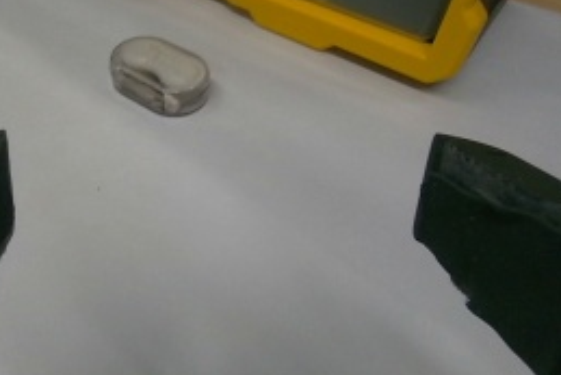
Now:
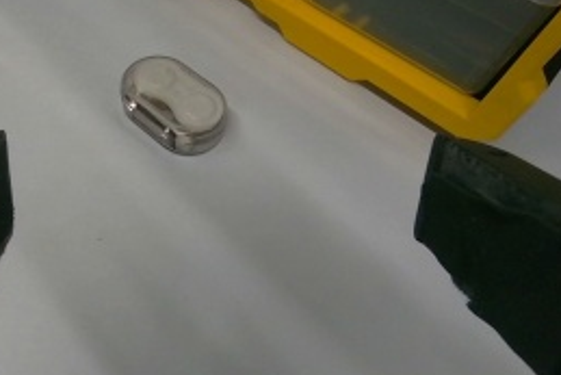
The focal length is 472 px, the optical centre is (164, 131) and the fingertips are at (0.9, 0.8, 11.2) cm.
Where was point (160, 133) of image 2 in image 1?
[149, 95]
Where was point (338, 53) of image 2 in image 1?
[306, 24]
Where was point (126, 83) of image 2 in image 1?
[114, 60]
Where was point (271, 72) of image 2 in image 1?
[248, 49]
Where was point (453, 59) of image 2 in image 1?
[408, 11]
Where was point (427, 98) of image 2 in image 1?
[389, 48]
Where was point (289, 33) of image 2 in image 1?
[260, 16]
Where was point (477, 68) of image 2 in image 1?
[428, 14]
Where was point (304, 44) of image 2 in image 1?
[275, 24]
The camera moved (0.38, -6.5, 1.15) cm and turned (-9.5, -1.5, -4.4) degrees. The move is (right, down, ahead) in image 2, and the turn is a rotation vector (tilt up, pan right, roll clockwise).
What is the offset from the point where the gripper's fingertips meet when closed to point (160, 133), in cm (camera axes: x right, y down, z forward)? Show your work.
In image 1: (149, 95)
Lens distortion: small
Without the rotation = (149, 95) rotated by (9.5, 1.5, 4.4) degrees = (167, 14)
Disparity in y = 14 - 133 = -119 px
Pixels from centre = 14 - 131 = -117 px
Depth = (focal length × move down - pixels from centre × move ahead) / disparity = (472 × (-6.5) - (-117) × 1.15) / (-119) = (-3068 - (-134.55)) / (-119) = -2933.45 / (-119) = 24.7 cm
Right of the camera = (x - centre x) × depth / focal length = (160 - 164) × 24.7 / 472 = -0.2 cm
Down from the camera = (y - centre y) × depth / focal length = (133 - 131) × 24.7 / 472 = 0.1 cm
Offset = (right, down, depth) - fingertips = (-0.2, 0.1, 24.7) - (0.9, 0.8, 11.2) = (-1.1, -0.7, 13.5) cm
Would the fingertips close on that exact spot? no
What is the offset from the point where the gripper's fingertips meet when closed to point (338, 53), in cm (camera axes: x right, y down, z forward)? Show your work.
In image 1: (306, 24)
Lens distortion: small
Without the rotation = (306, 24) rotated by (9.5, 1.5, 4.4) degrees = (339, -51)
Disparity in y = -51 - 53 = -104 px
Pixels from centre = -51 - 131 = -182 px
Depth = (focal length × move down - pixels from centre × move ahead) / disparity = (472 × (-6.5) - (-182) × 1.15) / (-104) = (-3068 - (-209.3)) / (-104) = -2858.7 / (-104) = 27.5 cm
Right of the camera = (x - centre x) × depth / focal length = (338 - 164) × 27.5 / 472 = 10.1 cm
Down from the camera = (y - centre y) × depth / focal length = (53 - 131) × 27.5 / 472 = -4.5 cm
Offset = (right, down, depth) - fingertips = (10.1, -4.5, 27.5) - (0.9, 0.8, 11.2) = (9.2, -5.3, 16.3) cm
Would the fingertips close on that exact spot? no
